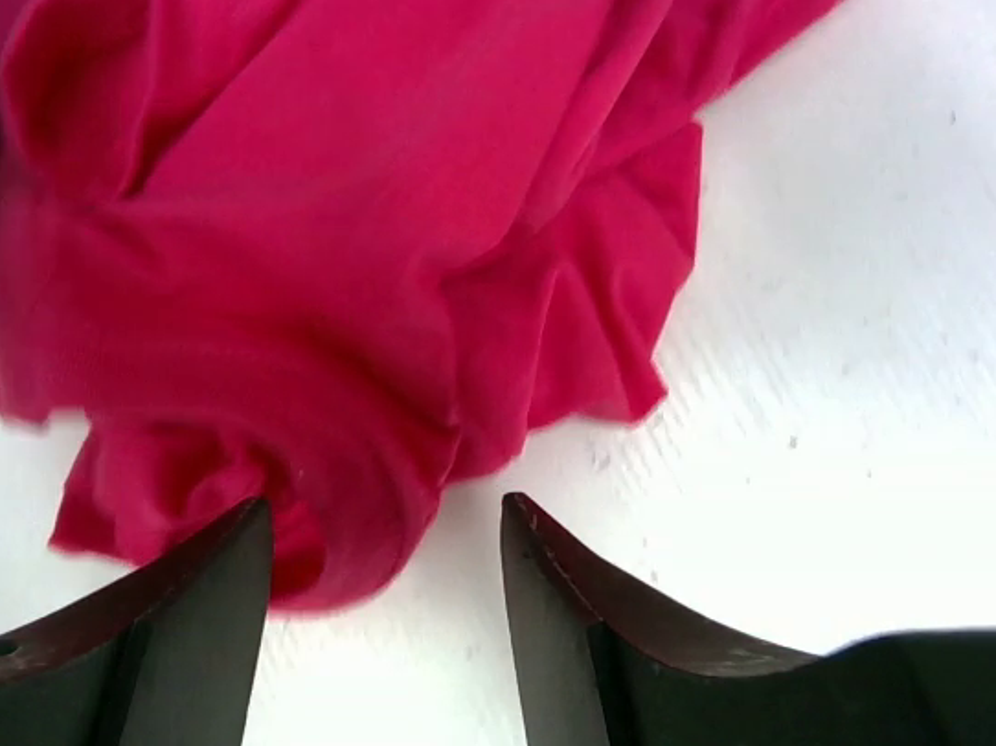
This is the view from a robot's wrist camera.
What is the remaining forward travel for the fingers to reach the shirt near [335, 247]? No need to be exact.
~0.06 m
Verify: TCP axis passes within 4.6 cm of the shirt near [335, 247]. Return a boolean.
True
